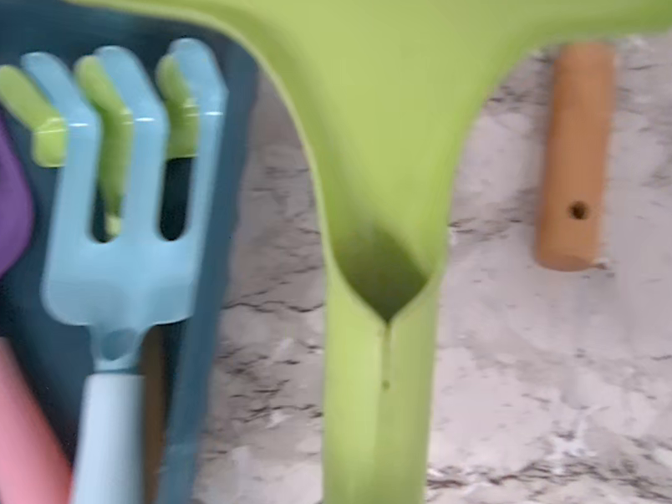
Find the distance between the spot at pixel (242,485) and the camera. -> 21.1 cm.
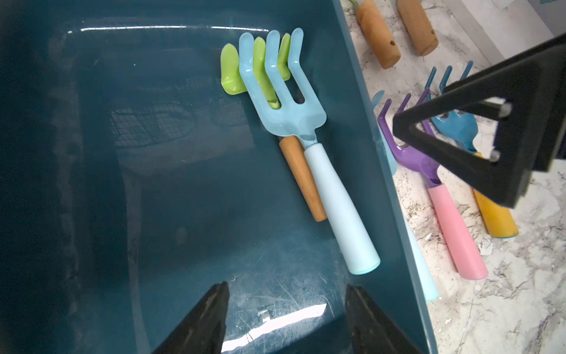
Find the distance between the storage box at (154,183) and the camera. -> 16.7 cm.
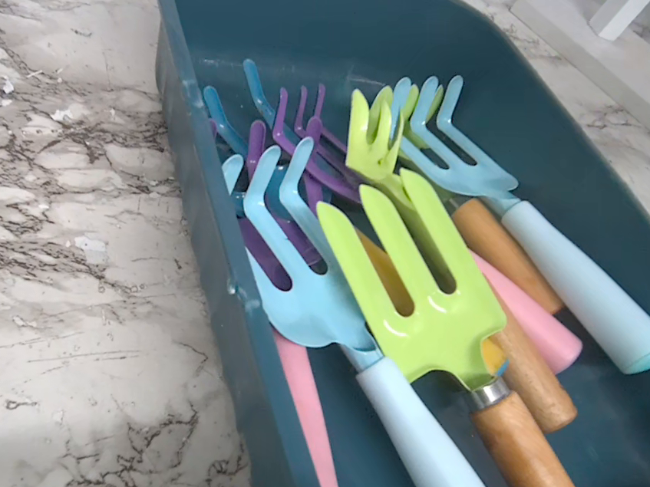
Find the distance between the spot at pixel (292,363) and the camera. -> 21.8 cm.
